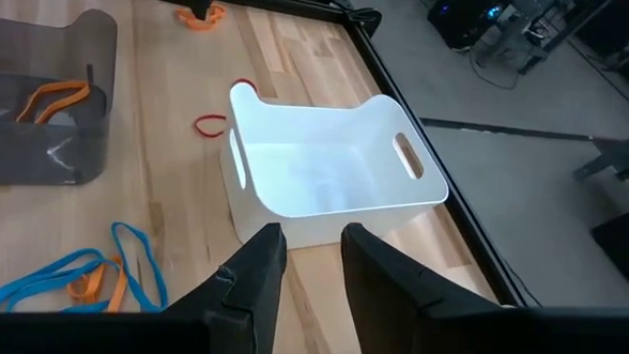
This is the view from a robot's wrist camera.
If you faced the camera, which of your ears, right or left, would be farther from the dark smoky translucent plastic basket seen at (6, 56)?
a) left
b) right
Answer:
a
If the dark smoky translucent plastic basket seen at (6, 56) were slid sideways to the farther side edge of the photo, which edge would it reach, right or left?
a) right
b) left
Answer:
a
